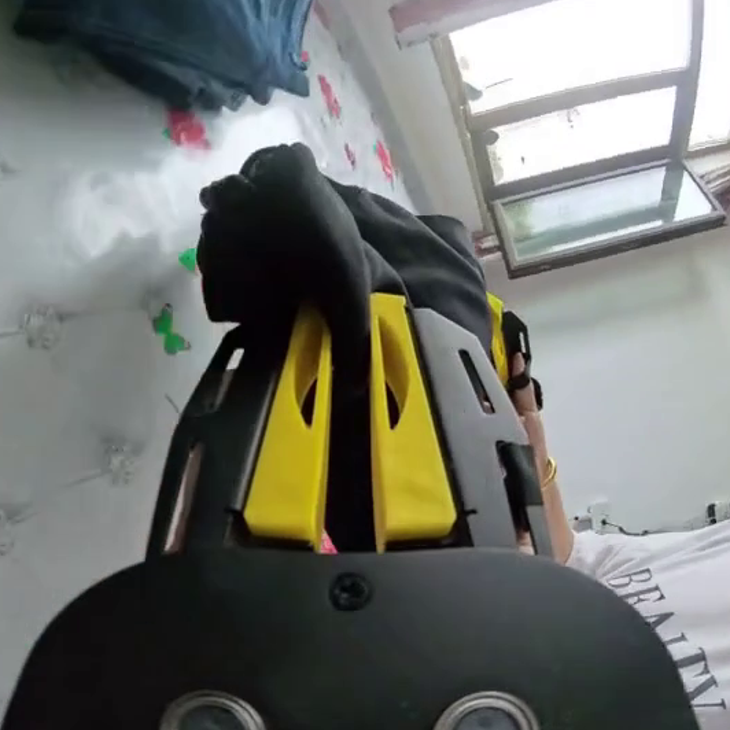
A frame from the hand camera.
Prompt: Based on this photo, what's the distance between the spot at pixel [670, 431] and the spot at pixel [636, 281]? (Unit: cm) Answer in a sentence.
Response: Going straight from the spot at pixel [670, 431] to the spot at pixel [636, 281] covers 88.2 cm.

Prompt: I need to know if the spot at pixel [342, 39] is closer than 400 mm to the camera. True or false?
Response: false

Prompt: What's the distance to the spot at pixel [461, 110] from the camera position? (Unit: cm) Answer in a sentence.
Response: In camera coordinates, the spot at pixel [461, 110] has a depth of 140.2 cm.

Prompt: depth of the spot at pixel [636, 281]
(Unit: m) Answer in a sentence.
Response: The camera sees the spot at pixel [636, 281] at a depth of 1.927 m.

